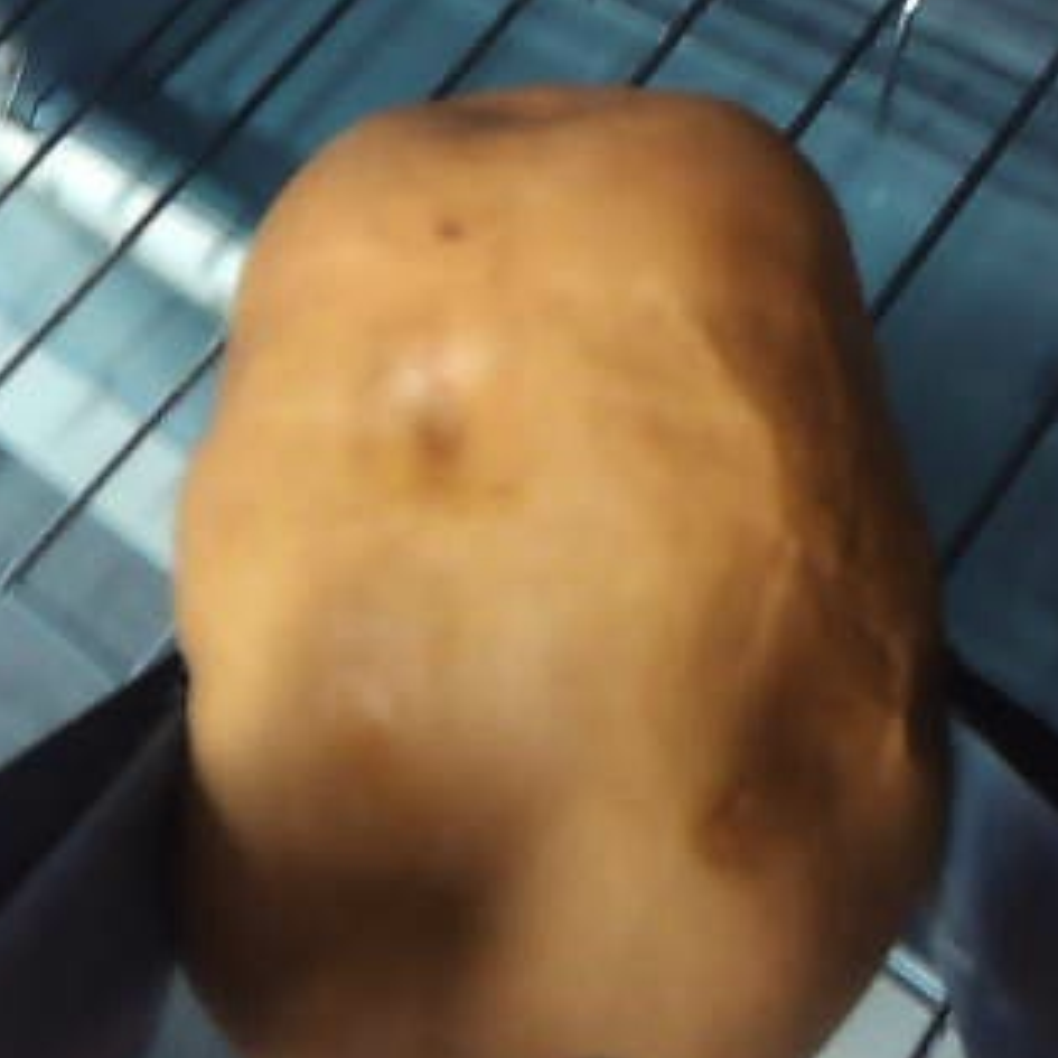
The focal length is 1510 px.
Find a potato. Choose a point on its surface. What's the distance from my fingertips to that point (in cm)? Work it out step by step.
Where the fingertips would meet: pixel (576, 683), depth ≈ 13.4 cm
Potato: pixel (562, 606), depth ≈ 9.4 cm
Forward = object depth − fingertip depth = 9.4 − 13.4 = -4.0 cm
Right of the fingertips ≈ -0.1 cm
Down from the fingertips ≈ -1.3 cm
Total distance = √(forward² + right² + down²) = √((-4.0)² + (-0.1)² + (-1.3)²) = 4.2 cm
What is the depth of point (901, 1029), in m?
0.210
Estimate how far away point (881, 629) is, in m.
0.103
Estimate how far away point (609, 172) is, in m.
0.108
